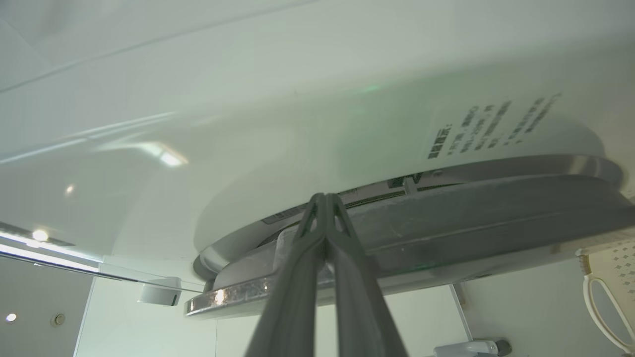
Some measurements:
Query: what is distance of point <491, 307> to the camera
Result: Approx. 79.3 centimeters
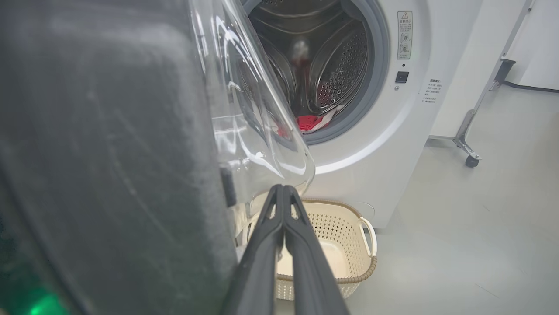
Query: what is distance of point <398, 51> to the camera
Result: Approx. 37.8 centimeters
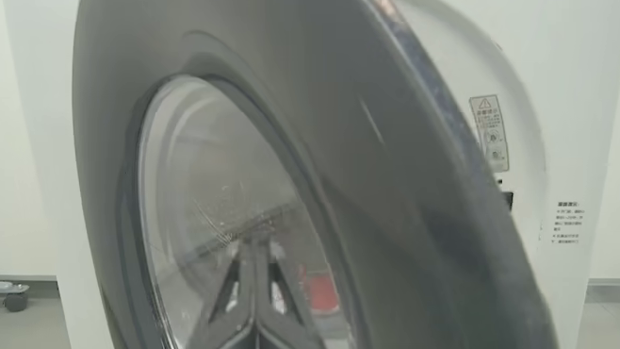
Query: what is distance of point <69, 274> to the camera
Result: Approx. 47.8 centimeters
